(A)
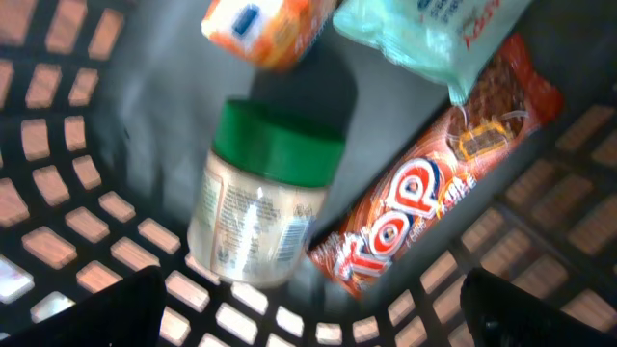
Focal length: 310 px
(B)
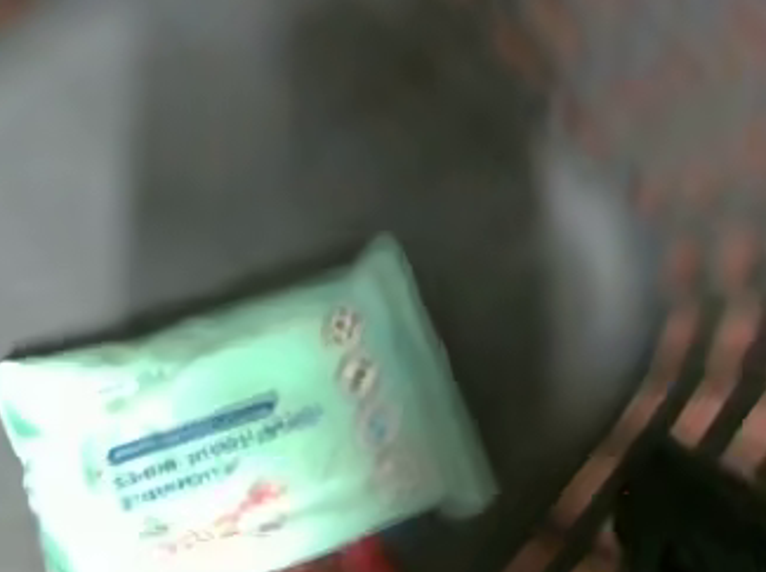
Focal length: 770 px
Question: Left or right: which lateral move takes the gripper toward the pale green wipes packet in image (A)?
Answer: Right.

